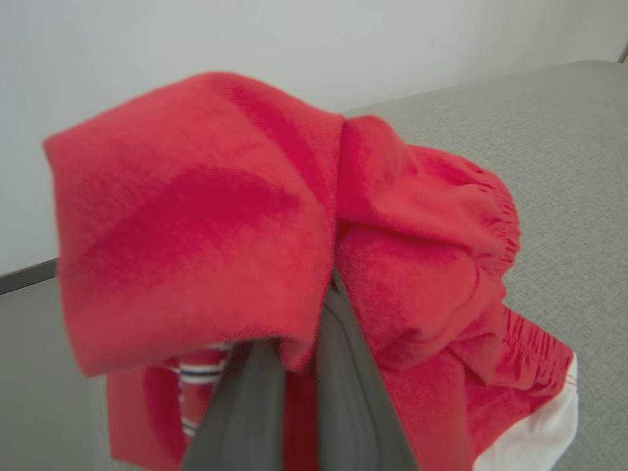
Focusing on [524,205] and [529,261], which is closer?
[529,261]

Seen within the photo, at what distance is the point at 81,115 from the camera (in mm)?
538

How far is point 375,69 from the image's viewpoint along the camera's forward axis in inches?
30.03

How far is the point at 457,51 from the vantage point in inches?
33.02

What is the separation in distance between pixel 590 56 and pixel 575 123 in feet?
3.04

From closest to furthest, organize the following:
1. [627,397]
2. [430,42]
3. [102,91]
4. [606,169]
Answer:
1. [627,397]
2. [606,169]
3. [102,91]
4. [430,42]

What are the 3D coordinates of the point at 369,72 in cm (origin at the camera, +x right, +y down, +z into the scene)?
(12.0, -36.0, 76.1)

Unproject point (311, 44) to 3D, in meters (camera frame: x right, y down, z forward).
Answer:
(-0.008, -0.370, 0.661)

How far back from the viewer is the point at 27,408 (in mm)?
501

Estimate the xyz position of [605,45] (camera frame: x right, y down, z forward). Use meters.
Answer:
(0.898, -0.586, 1.086)

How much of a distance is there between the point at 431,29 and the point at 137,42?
1.995ft

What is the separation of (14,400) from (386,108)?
78.9cm

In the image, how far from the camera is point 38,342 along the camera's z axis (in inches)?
23.24

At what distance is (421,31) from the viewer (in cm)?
75.7

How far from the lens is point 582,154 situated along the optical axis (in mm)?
384

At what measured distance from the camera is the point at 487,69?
92.3cm

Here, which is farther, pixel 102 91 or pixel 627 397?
pixel 102 91

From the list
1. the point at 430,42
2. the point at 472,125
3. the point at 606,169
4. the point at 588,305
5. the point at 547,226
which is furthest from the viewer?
the point at 430,42

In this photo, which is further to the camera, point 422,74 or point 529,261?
point 422,74

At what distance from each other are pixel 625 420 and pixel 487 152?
0.27 meters

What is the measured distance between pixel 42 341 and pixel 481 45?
1206 millimetres

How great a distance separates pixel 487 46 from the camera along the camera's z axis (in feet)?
2.85

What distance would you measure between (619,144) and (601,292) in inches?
10.28
